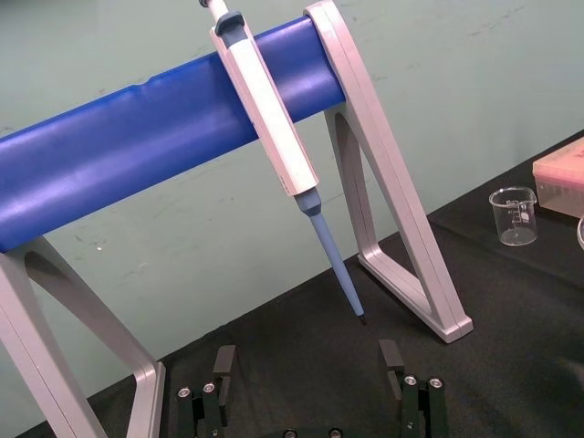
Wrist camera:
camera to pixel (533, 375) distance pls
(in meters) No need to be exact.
Approx. 0.24 m
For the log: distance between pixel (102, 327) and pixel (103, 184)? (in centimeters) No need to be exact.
Approx. 18 cm
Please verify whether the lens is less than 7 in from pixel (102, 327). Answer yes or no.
No
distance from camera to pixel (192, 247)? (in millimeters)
Approx. 693 mm
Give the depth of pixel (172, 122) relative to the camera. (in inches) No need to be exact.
Approx. 10 in
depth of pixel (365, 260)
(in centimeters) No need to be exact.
Approx. 41 cm
